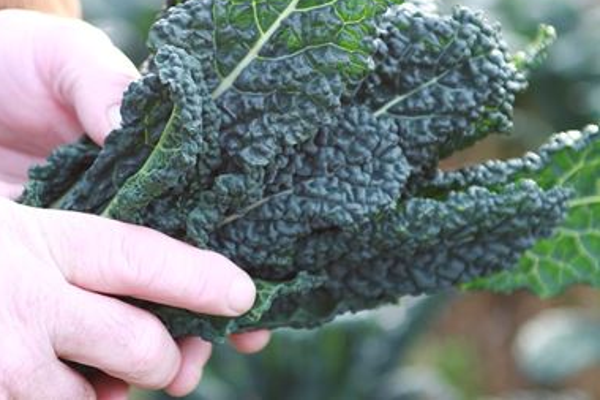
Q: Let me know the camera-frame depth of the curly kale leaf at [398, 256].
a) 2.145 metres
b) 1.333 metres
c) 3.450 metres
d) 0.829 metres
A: d
